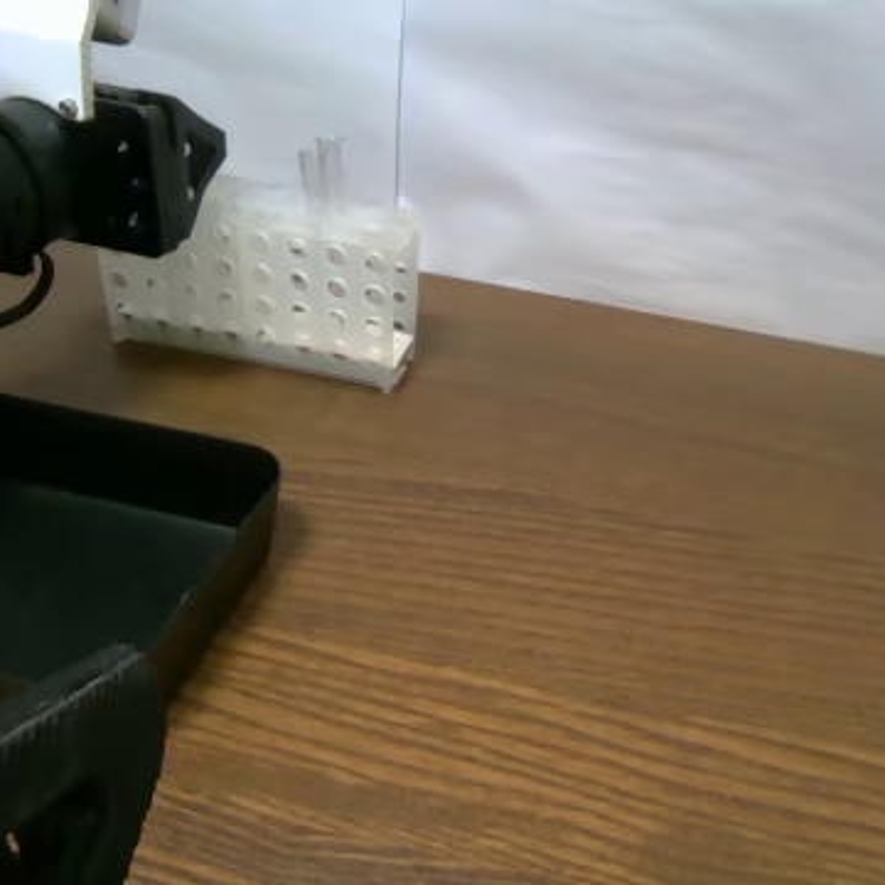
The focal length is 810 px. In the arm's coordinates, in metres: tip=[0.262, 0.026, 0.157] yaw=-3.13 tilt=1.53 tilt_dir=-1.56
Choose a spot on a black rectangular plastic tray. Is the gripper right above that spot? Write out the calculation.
Black rectangular plastic tray: pixel (6, 532)
Where the gripper would land: below the picture
Offset right in the picture ≈ -0.221 m
Offset up in the picture ≈ 0.205 m
Picture right, in the arm's axes = (cos(yaw), sin(yaw)) = (cos(-3.13), sin(-3.13)) = (-1.000, -0.012)
Picture up, in the arm's axes = (-sin(yaw), cos(yaw)) = (0.012, -1.000)
Move = offset right × picture right + offset up × picture up = -0.221 × (-1.000, -0.012) + 0.205 × (0.012, -1.000) = (0.223, -0.202) m
Goal = tip + move = (0.262, 0.026) + (0.223, -0.202) = (0.485, -0.176) m
Length of the move = √(0.223² + (-0.202)²) = 0.301 m
Lined up (within 0.02 m)? 0.301 ≥ 0.02, so no
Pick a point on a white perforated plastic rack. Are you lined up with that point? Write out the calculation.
White perforated plastic rack: pixel (286, 291)
Where the gripper would land: below the picture
Offset right in the picture ≈ -0.148 m
Offset up in the picture ≈ 0.374 m
Picture right, in the arm's axes = (cos(yaw), sin(yaw)) = (cos(-3.13), sin(-3.13)) = (-1.000, -0.012)
Picture up, in the arm's axes = (-sin(yaw), cos(yaw)) = (0.012, -1.000)
Move = offset right × picture right + offset up × picture up = -0.148 × (-1.000, -0.012) + 0.374 × (0.012, -1.000) = (0.152, -0.372) m
Goal = tip + move = (0.262, 0.026) + (0.152, -0.372) = (0.414, -0.346) m
Length of the move = √(0.152² + (-0.372)²) = 0.402 m
Lined up (within 0.02 m)? 0.402 ≥ 0.02, so no
